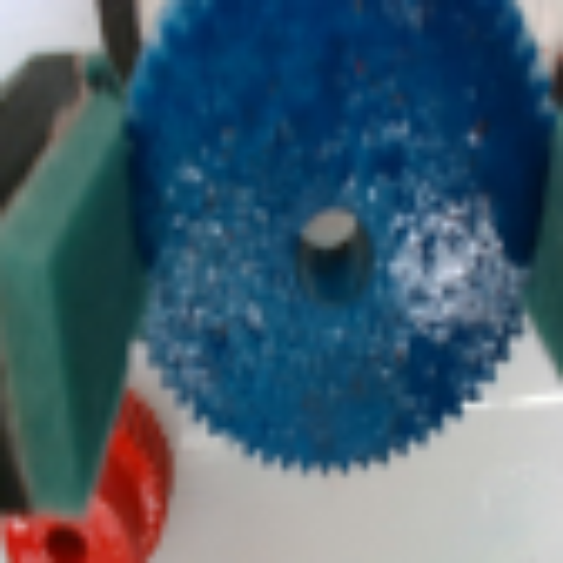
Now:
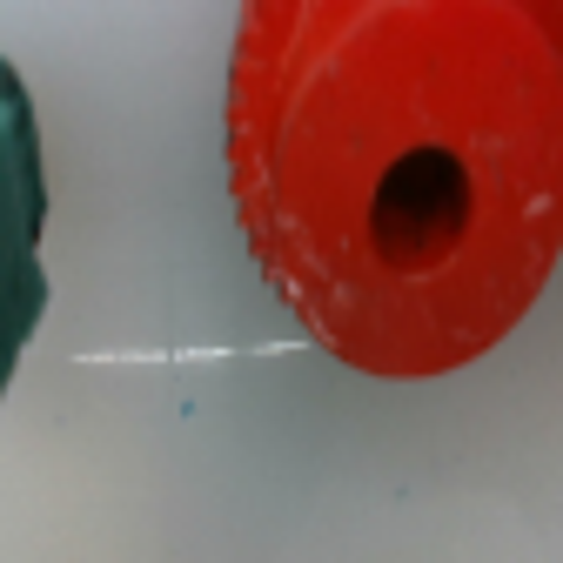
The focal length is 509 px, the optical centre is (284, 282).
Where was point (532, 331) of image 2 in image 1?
out of view
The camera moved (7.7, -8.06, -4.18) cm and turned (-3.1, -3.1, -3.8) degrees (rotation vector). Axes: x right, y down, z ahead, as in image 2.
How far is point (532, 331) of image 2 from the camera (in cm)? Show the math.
Match in image 1: out of view, so can't triangulate
Depth ≈ 34.5 cm
